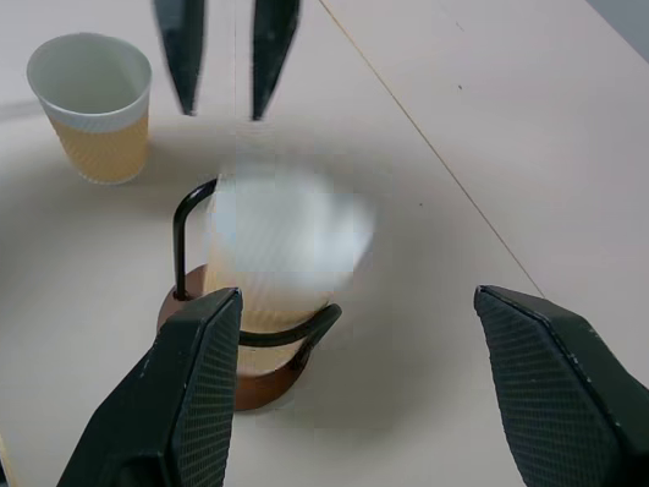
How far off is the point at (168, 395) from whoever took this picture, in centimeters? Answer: It's 6.5 centimeters away.
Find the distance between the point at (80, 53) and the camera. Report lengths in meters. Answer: It's about 0.310 meters away.
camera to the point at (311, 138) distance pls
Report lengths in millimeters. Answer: It's 433 millimeters away.
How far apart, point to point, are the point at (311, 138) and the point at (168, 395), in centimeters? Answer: Roughly 38.5 centimeters in a straight line.
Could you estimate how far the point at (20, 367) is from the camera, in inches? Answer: Around 11.4 inches.
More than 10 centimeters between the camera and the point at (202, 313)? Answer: nope
